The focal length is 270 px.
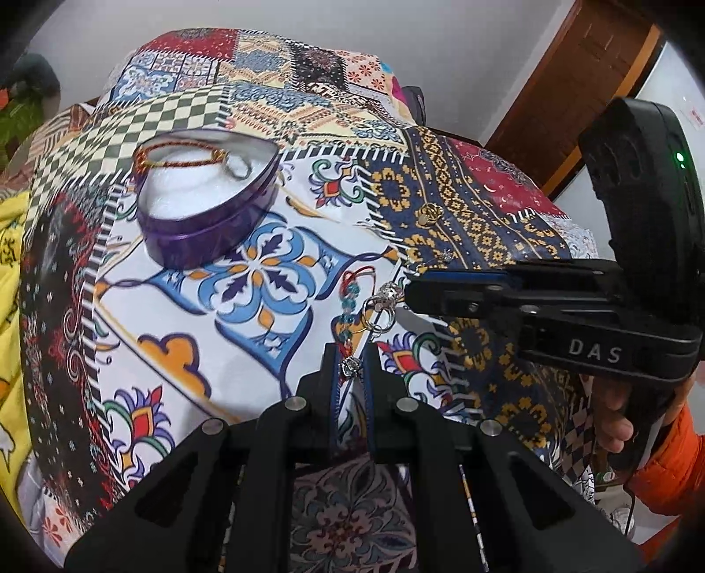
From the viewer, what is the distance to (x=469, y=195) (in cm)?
26.7

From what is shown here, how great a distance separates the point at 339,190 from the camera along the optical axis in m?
0.204

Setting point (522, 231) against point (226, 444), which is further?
point (522, 231)

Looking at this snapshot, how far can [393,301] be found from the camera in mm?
164

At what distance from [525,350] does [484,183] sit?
0.258m

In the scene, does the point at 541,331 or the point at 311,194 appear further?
the point at 311,194

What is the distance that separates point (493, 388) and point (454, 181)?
0.220 metres

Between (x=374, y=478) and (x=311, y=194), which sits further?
(x=311, y=194)

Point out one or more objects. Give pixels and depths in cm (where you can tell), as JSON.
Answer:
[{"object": "purple tin", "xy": [198, 238], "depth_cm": 11.5}, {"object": "table", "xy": [185, 318], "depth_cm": 10.8}, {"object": "beaded bracelet", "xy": [352, 308]}]

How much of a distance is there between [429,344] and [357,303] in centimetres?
5.0

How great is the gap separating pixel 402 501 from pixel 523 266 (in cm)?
14.2

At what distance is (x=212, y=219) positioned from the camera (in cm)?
11.4

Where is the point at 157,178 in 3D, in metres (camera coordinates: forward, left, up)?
(0.120, 0.116, 0.063)

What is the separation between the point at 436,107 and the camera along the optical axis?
1.557 m

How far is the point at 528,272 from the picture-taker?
12.9 cm

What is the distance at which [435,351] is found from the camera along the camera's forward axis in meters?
0.152

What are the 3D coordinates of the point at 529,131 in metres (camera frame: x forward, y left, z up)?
(1.419, -1.280, 1.111)

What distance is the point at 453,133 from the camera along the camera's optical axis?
5.990 feet
